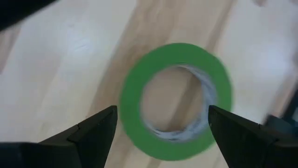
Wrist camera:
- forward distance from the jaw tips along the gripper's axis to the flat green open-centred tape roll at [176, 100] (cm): 6
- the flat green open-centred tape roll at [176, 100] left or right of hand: right
